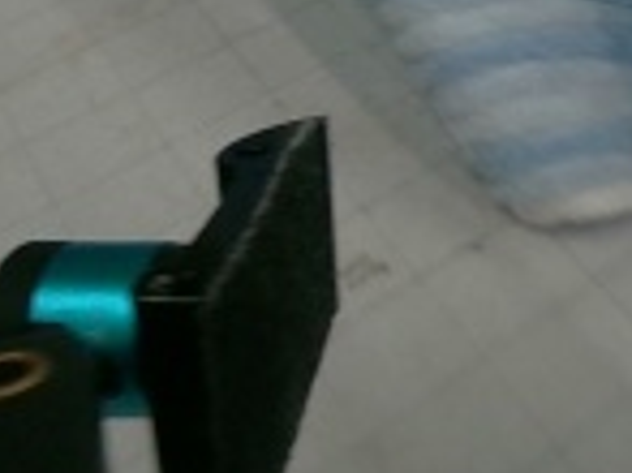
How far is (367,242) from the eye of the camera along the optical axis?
17.4 centimetres

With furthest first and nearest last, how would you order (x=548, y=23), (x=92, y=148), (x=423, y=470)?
1. (x=92, y=148)
2. (x=548, y=23)
3. (x=423, y=470)

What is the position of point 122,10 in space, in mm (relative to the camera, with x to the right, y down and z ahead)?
(-45, -54, 228)

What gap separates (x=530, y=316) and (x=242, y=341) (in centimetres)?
9.3

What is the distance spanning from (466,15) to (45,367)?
0.445 ft

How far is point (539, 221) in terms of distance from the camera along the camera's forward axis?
16.8 centimetres

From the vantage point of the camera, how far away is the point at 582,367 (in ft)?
0.49

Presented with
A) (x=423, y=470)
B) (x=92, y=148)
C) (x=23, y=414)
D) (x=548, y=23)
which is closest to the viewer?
(x=23, y=414)

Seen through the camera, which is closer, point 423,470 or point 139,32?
point 423,470

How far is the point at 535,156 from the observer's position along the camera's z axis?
0.569ft

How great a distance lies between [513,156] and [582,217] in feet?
0.06

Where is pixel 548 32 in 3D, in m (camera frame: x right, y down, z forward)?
(0.047, -0.041, 0.181)

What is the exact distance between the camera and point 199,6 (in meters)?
0.22

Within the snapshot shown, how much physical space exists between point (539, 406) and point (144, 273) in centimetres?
8.9

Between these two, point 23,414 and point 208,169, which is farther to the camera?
point 208,169

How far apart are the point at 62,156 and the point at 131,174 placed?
0.66 inches

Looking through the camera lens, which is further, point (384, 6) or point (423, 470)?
point (384, 6)

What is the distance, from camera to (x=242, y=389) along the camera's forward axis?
7.5 centimetres

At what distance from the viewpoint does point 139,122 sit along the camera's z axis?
0.673ft

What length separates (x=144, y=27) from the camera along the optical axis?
0.733ft

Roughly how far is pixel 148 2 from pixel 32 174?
0.05 m

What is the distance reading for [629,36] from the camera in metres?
0.18

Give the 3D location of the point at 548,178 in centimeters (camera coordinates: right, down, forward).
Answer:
(4.4, -1.1, 17.1)
